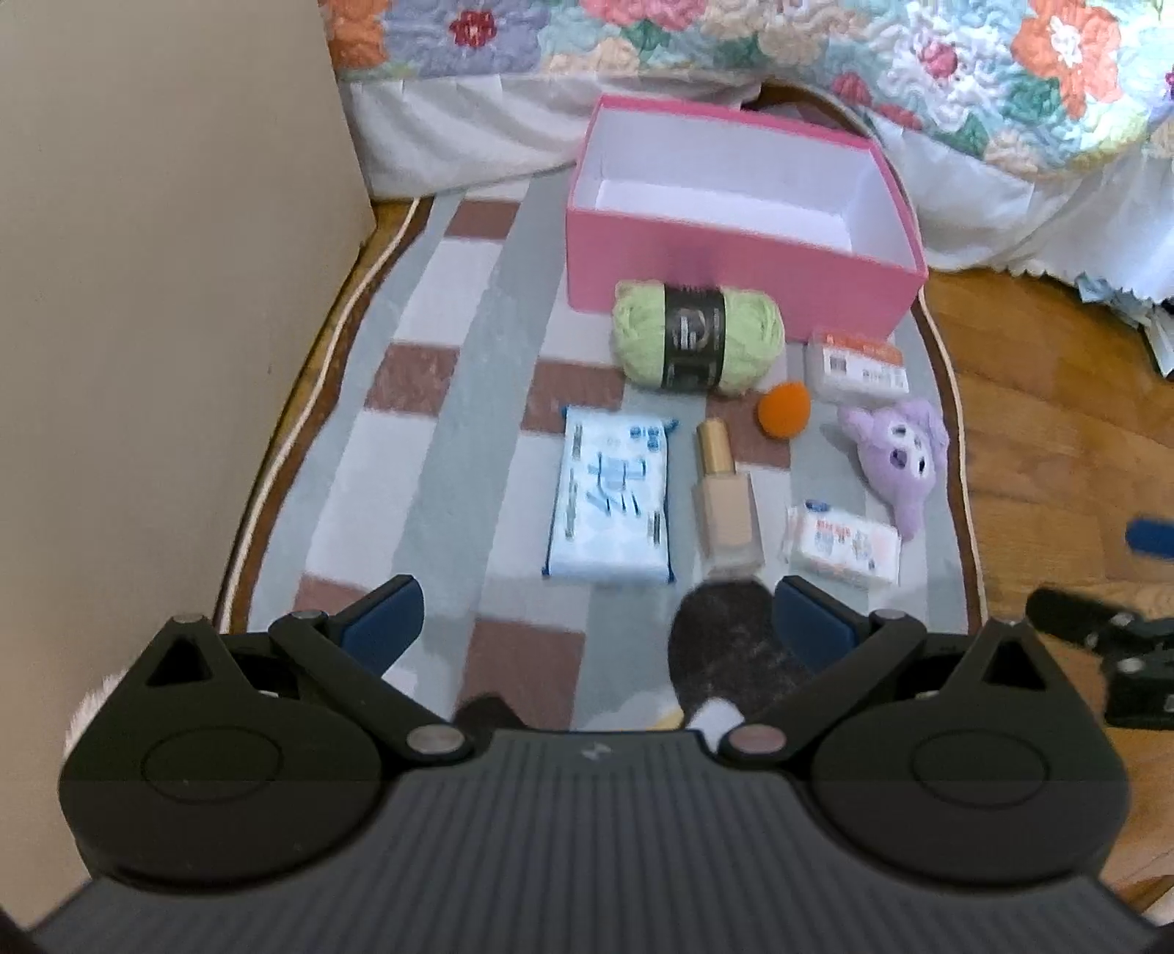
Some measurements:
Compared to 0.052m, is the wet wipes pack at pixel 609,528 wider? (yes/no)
Yes.

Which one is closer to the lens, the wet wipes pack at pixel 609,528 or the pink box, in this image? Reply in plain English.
The wet wipes pack sits closer.

